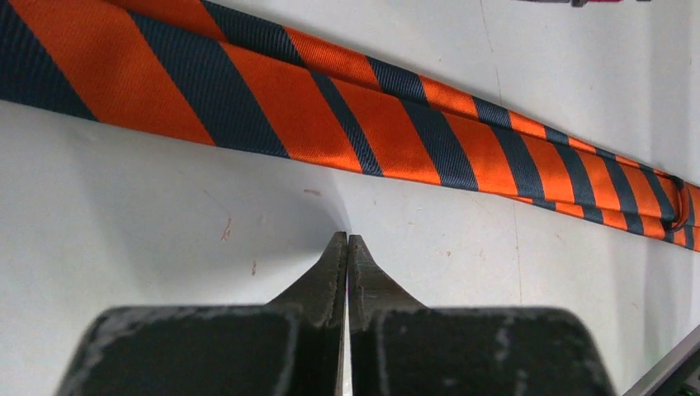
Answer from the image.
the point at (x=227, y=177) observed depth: 12.9 centimetres
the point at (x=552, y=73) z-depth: 21.3 centimetres
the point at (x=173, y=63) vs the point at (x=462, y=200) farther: The point at (x=462, y=200)
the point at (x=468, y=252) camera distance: 19.4 centimetres
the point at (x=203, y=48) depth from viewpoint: 11.3 centimetres
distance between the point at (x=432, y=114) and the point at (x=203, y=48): 9.7 centimetres
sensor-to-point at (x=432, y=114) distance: 16.1 centimetres
